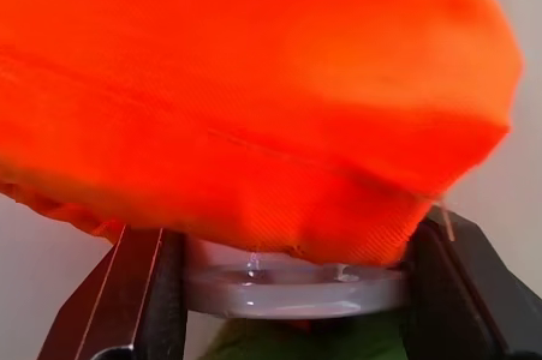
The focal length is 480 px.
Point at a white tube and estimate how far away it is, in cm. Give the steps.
Location: (295, 289)
Opposite edges: (186, 276), (397, 306)
Size in pixels = sqrt((397 - 186)^2 + (306 - 276)^2) = 213 px
Physical size ≈ 3.0 cm
Distance = focal length * physical size / size in pixels = 480 * 3.0 / 213 = 6.8 cm
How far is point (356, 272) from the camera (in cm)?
6.7
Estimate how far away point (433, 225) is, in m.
0.067
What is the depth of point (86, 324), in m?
0.060
